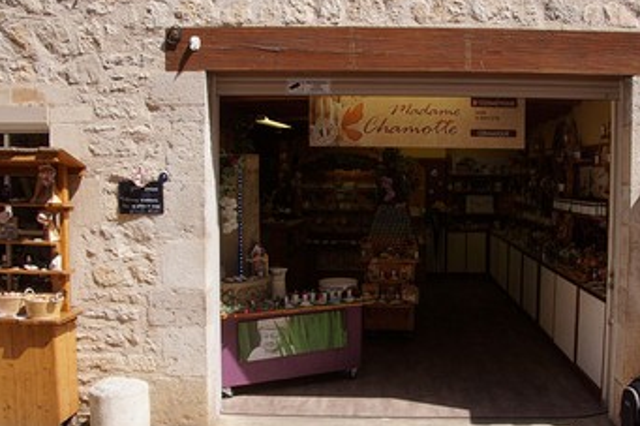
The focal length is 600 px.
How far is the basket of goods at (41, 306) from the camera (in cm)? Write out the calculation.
Edges: (24, 306), (62, 306)
True size ≈ 27.5 cm
Size in the image = 62 - 24 = 38 px
Depth = focal length * true size / size in the image = 600 * 27.5 / 38 = 434.2 cm
